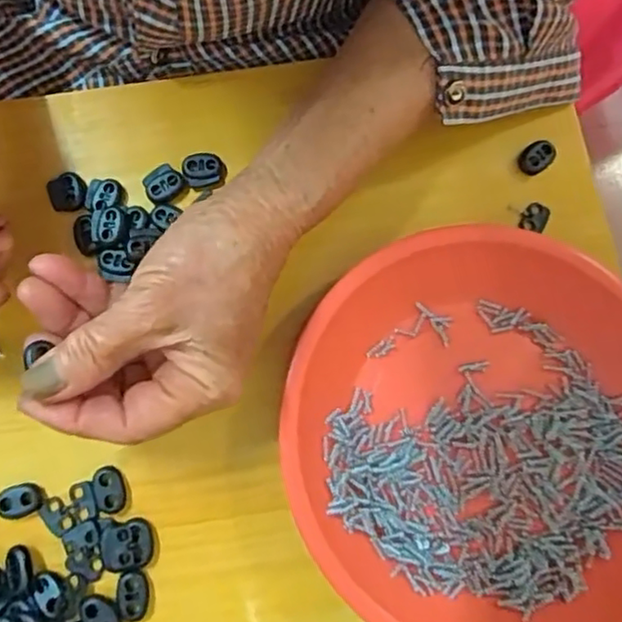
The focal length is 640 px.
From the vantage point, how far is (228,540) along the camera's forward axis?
1.066ft

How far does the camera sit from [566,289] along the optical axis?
1.118 feet

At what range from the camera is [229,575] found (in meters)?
0.325

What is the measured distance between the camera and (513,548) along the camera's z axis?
0.331 m

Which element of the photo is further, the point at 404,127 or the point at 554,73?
the point at 554,73

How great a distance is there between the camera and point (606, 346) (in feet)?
1.116

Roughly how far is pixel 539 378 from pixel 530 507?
62 millimetres

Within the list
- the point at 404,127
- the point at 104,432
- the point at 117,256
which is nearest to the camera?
the point at 104,432

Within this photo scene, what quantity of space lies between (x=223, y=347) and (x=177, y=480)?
103 millimetres

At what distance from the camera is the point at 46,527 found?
314mm

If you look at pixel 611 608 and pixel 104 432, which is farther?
pixel 611 608

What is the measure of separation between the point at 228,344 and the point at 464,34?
18.2 centimetres

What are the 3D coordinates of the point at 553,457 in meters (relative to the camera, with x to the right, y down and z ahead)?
(0.117, 0.069, 0.337)

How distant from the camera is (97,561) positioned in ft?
1.034

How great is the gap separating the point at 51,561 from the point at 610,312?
0.300 m

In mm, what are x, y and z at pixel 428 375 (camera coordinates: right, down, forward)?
(58, 31, 339)

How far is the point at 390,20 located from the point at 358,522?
242mm

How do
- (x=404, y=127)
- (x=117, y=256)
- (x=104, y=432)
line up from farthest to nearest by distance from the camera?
(x=117, y=256)
(x=404, y=127)
(x=104, y=432)

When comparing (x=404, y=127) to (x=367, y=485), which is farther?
(x=367, y=485)

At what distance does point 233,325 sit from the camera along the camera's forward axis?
0.260 meters

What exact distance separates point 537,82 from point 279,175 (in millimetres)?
152

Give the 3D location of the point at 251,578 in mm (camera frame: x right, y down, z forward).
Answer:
(-31, 127, 325)

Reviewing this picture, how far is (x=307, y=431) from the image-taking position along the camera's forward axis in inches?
12.33
